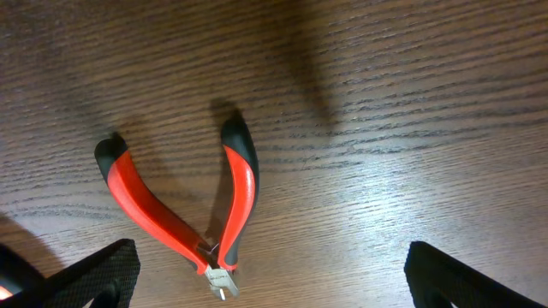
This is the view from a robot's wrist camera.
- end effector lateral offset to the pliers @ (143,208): left 5.9 cm
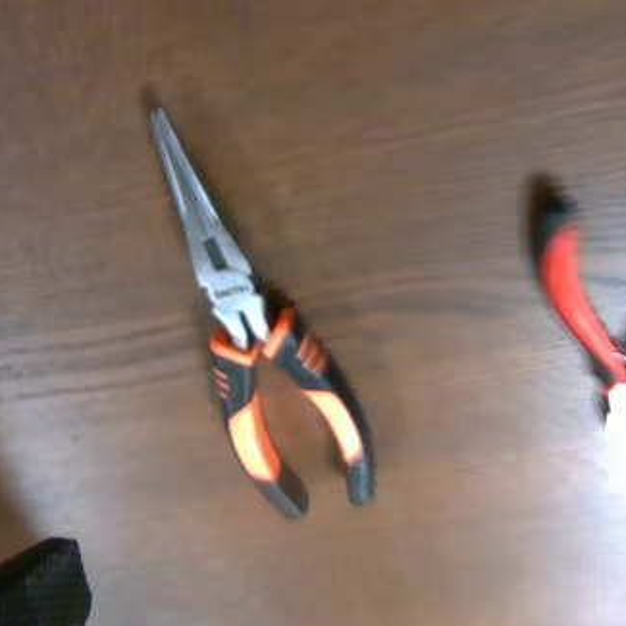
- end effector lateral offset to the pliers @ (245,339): left 5.1 cm
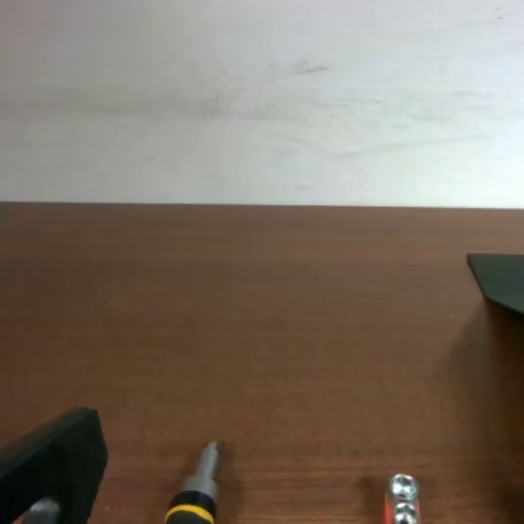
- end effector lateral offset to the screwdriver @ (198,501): left 6.7 cm
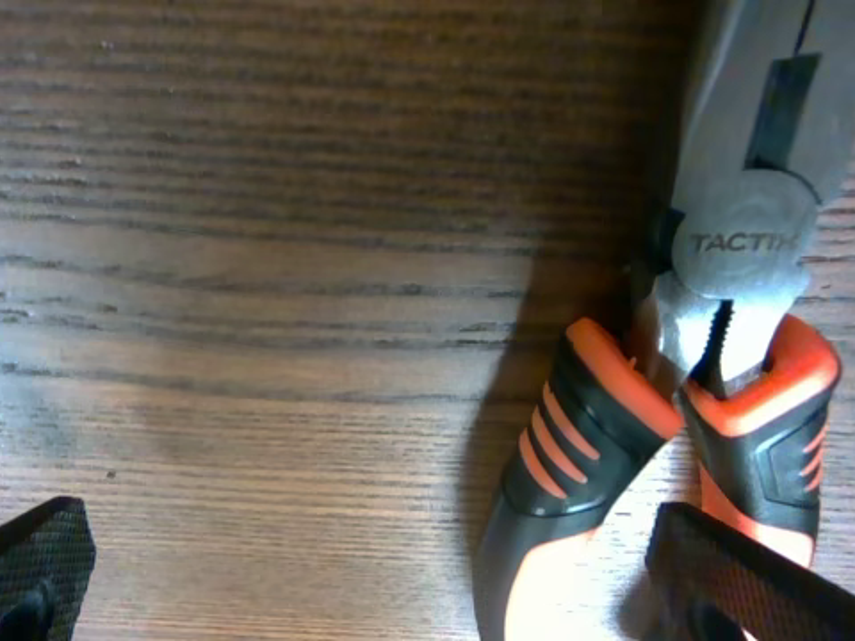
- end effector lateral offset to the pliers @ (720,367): right 4.7 cm
